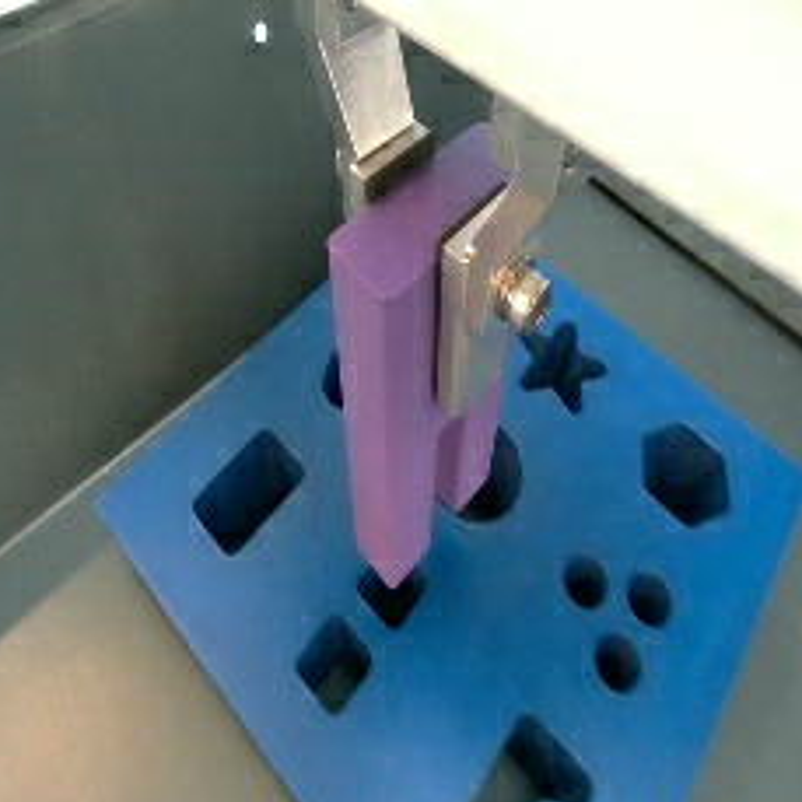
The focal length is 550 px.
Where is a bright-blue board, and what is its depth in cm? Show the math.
Location: (590, 639)
Endpoints: (289, 780), (688, 381)
Size in pixels = √((688 - 289)² + (780 - 381)²) = 564 px
Real size ≈ 22.8 cm
Depth = focal length · real size / size in pixels = 550 · 22.8 / 564 = 22.2 cm
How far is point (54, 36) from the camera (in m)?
0.217
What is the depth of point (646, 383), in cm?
26.9
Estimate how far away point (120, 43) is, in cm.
23.3
